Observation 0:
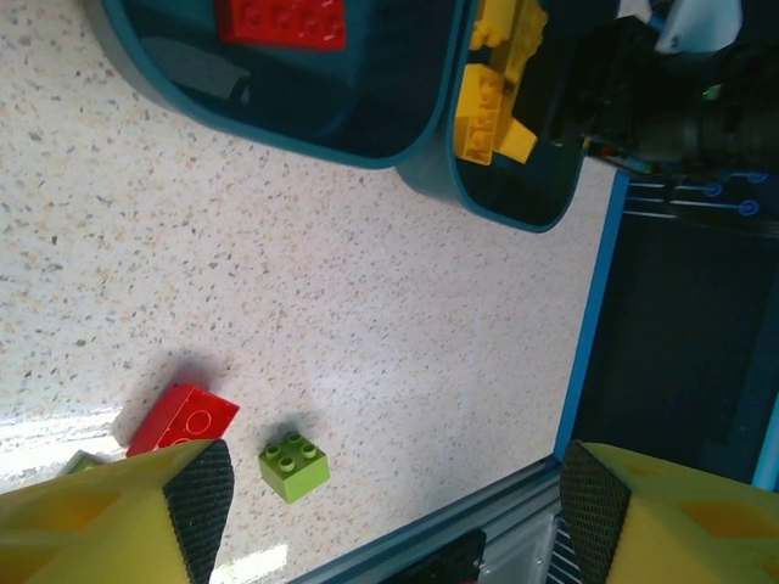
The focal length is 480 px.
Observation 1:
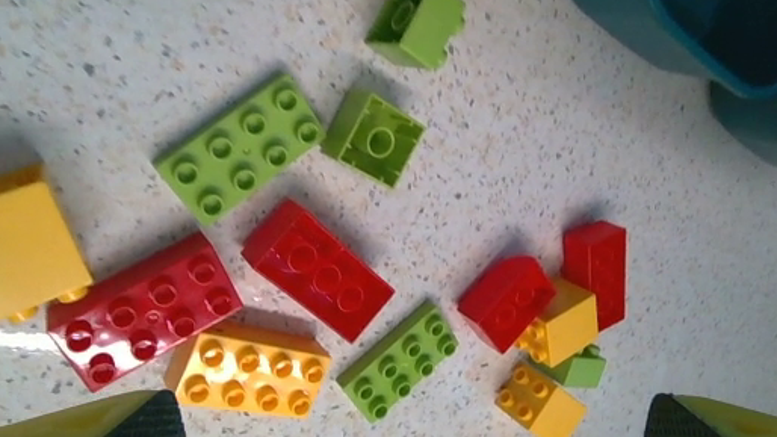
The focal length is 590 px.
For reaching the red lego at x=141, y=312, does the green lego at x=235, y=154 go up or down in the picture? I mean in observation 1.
Down.
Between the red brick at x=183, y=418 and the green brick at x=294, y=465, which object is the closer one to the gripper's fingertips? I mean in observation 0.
The red brick.
